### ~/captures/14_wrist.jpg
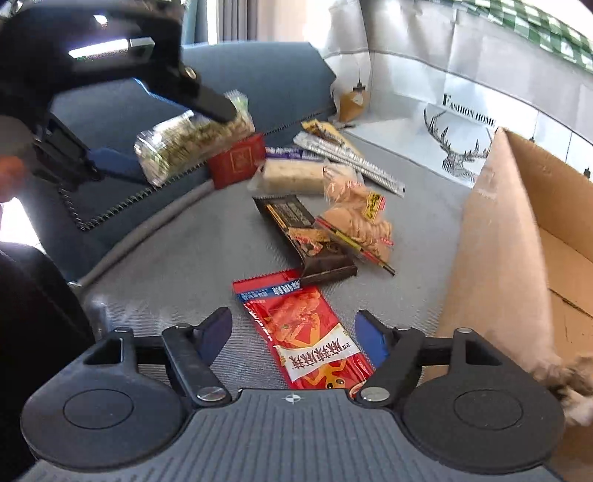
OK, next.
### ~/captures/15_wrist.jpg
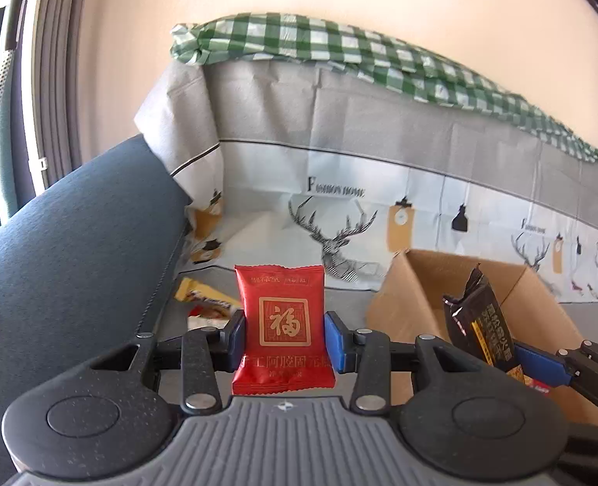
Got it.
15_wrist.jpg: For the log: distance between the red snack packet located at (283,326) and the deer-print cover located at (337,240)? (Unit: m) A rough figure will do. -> Around 0.45 metres.
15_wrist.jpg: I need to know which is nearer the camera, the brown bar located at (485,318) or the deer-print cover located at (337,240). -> Looks like the brown bar.
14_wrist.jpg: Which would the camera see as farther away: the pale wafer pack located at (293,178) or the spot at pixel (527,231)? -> The pale wafer pack located at (293,178) is deeper.
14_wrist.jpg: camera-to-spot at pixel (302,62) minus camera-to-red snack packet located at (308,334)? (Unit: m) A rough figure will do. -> Something like 0.21 metres.
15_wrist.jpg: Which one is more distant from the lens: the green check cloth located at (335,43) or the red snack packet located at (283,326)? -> That would be the green check cloth.
